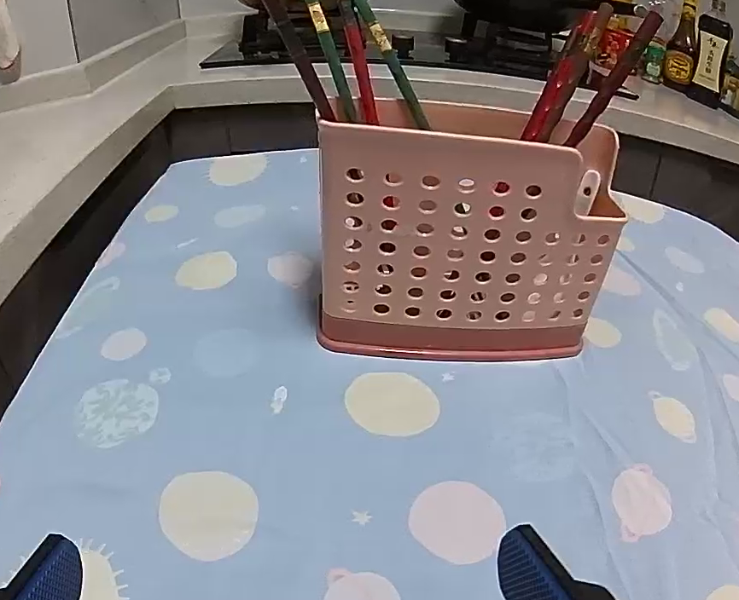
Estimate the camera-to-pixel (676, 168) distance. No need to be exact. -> 791 millimetres
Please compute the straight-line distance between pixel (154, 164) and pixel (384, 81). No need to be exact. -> 342 millimetres
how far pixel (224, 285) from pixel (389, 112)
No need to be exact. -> 171 millimetres
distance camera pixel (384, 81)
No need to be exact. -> 710 millimetres
